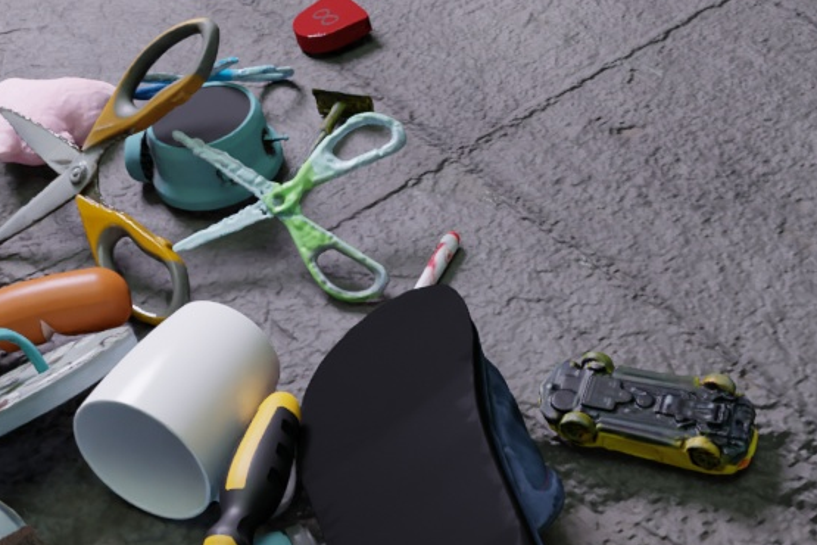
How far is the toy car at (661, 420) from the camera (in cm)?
66.9
